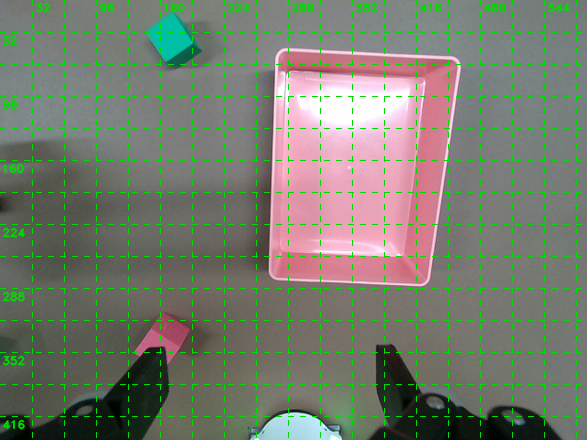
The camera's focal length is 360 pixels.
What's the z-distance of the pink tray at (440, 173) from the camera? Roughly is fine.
0.50 m
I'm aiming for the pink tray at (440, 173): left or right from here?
Right
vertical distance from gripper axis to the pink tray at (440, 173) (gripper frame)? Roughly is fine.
0.09 m up
